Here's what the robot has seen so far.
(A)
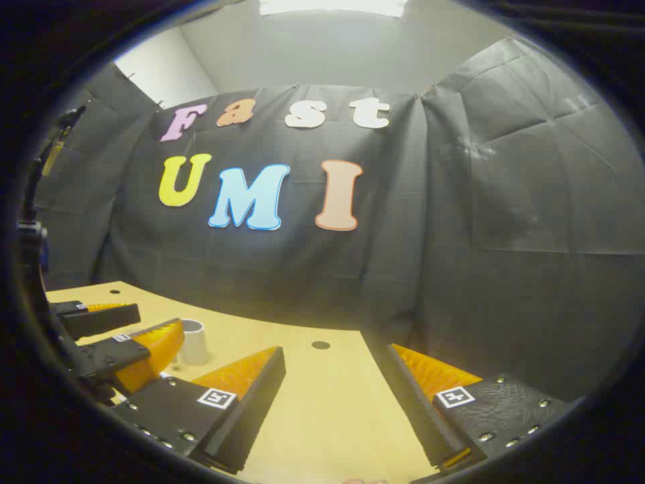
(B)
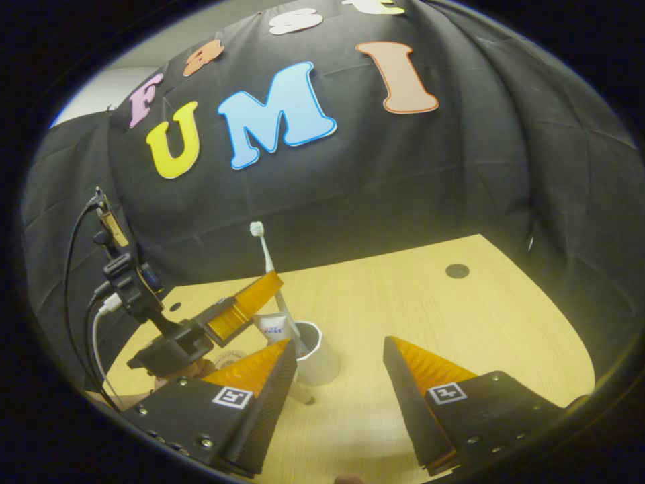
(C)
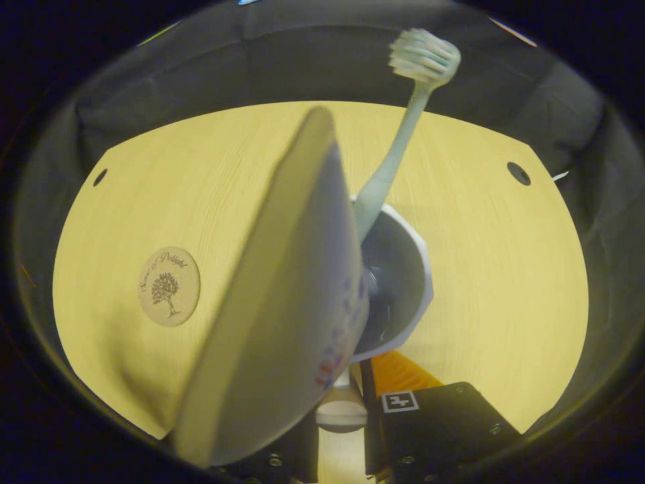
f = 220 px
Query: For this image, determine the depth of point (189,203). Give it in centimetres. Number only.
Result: 21.3
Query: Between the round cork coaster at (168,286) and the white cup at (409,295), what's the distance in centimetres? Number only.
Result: 21.6
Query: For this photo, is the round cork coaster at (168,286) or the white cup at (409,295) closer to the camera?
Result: white cup
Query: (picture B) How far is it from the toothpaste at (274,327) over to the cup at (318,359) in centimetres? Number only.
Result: 6.9
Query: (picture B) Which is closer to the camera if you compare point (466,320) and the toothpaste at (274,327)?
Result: toothpaste at (274,327)
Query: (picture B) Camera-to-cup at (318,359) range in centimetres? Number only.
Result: 21.8
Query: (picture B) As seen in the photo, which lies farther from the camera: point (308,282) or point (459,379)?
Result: point (308,282)
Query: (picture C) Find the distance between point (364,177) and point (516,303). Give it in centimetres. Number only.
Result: 23.8
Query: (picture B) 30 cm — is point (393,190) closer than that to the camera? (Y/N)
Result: N
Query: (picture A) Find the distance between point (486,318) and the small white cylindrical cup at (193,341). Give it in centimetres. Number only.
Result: 72.1
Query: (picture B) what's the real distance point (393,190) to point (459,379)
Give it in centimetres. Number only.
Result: 54.3
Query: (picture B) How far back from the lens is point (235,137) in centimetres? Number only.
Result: 55.4
